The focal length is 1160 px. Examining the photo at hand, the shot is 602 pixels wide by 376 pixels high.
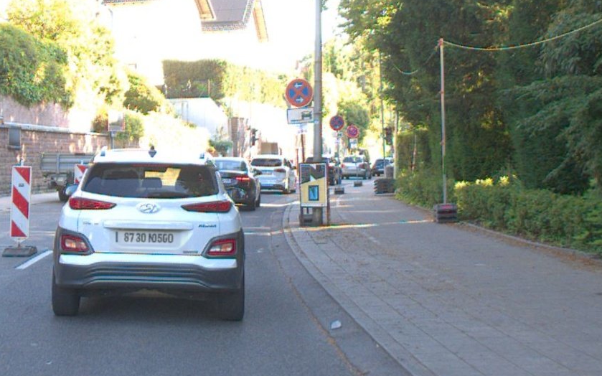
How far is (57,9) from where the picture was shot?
4975cm

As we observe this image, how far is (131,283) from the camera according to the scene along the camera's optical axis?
10028 millimetres

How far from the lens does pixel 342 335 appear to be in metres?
10.3

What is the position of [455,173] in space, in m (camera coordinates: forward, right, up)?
(28.52, 3.66, 0.35)

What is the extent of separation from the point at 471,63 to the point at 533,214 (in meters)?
7.53

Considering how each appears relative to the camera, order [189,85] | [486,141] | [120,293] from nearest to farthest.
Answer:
1. [120,293]
2. [486,141]
3. [189,85]

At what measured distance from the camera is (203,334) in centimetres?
1031

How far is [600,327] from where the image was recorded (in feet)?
32.7

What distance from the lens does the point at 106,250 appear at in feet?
32.8

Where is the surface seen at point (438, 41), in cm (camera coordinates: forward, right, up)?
(2663, 306, 317)

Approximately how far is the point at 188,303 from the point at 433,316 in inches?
88.2

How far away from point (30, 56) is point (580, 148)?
30.6m

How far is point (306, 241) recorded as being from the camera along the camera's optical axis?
20.3m

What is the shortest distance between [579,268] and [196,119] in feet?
208

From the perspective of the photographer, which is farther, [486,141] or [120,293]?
[486,141]

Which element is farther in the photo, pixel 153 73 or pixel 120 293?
pixel 153 73

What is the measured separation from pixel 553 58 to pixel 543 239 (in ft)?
10.9

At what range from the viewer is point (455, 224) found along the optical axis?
23119 millimetres

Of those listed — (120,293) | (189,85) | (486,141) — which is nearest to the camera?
(120,293)

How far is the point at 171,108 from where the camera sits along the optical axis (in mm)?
74829

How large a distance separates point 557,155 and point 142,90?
56.0m

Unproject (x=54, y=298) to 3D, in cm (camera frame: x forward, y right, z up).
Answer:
(1239, -267, -115)
